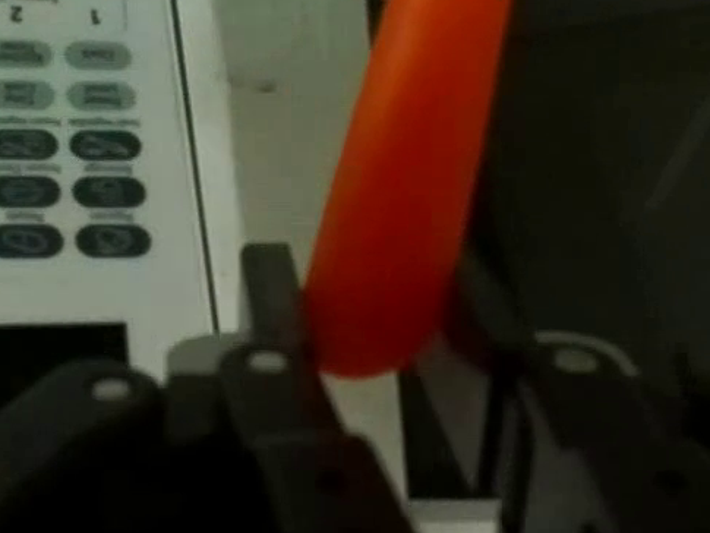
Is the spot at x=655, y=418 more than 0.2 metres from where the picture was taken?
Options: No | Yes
No

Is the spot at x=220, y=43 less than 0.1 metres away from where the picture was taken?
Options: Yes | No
No

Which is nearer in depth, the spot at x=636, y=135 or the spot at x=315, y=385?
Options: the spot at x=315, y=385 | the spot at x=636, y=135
the spot at x=315, y=385

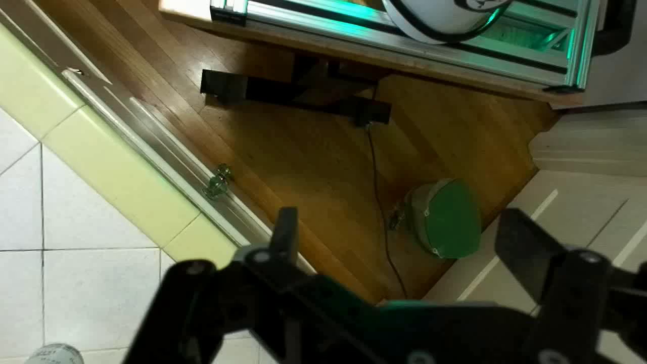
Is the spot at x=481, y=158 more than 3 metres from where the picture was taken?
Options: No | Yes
No

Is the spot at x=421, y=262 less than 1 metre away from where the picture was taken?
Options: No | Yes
No

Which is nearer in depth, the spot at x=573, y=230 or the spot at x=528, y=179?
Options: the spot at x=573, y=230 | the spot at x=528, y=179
the spot at x=573, y=230

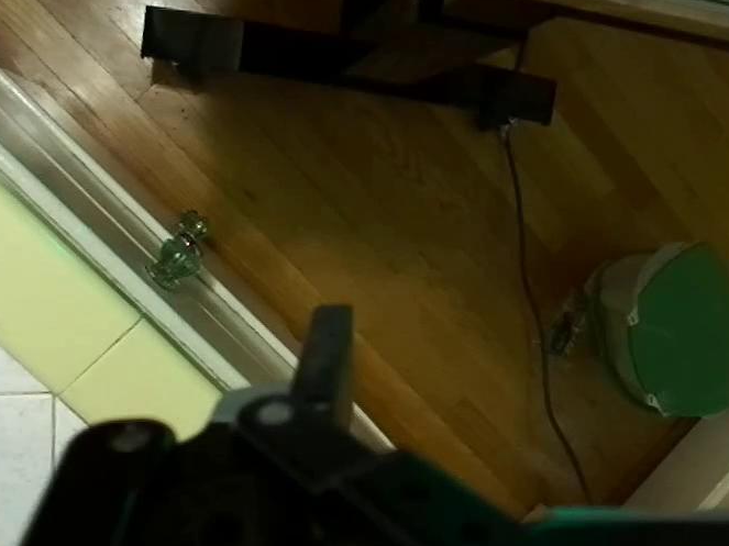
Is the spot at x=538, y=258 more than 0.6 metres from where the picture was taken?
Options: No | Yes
Yes

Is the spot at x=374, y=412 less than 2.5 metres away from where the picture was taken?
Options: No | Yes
Yes

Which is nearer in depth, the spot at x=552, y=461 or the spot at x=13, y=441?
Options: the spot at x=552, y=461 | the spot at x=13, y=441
the spot at x=13, y=441

